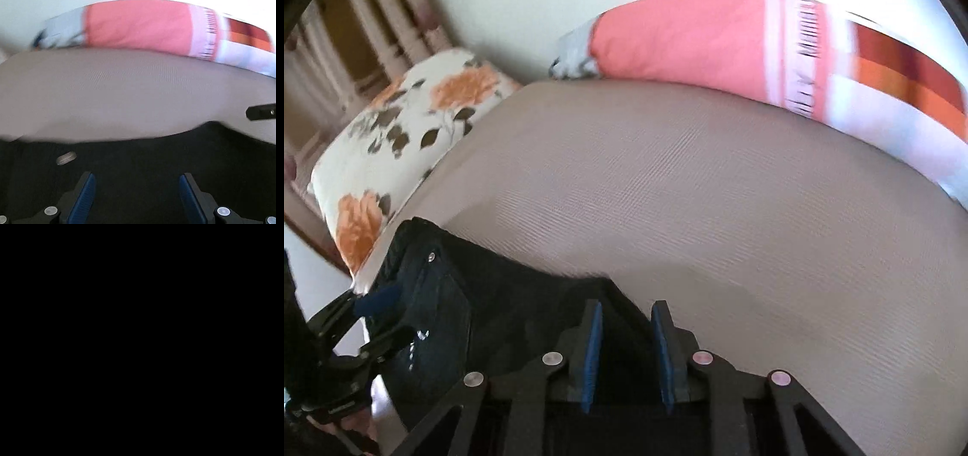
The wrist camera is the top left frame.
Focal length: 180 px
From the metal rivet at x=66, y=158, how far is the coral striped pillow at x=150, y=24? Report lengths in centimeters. Roughly 39.6 centimeters in a straight line.
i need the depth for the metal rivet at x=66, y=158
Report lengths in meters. Its depth is about 0.164 meters.
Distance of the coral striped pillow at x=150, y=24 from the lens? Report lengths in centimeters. I'd estimate 43.1 centimeters.
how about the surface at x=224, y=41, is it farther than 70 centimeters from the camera no
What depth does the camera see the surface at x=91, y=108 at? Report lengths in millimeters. About 275 millimeters.
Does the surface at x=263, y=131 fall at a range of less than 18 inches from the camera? yes
